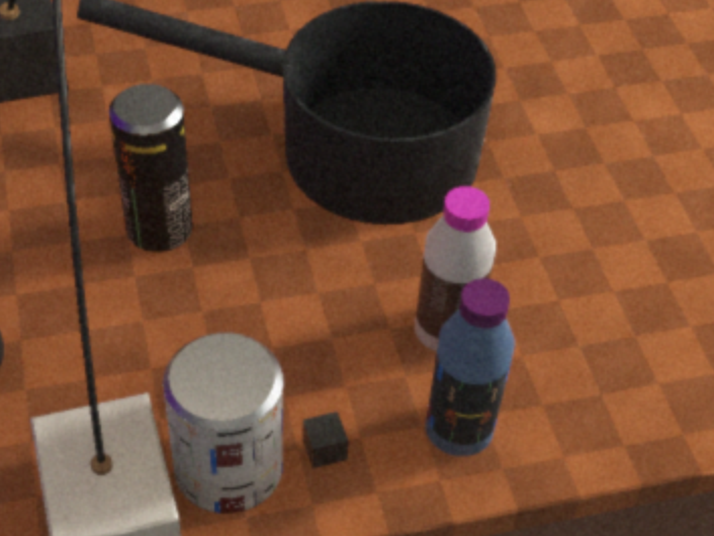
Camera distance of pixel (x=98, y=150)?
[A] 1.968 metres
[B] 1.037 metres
B
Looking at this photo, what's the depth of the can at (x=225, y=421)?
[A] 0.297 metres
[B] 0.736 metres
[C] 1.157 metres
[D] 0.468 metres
B
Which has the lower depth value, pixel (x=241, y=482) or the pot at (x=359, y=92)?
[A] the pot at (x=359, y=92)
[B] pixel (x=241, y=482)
B
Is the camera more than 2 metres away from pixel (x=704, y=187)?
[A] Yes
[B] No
B
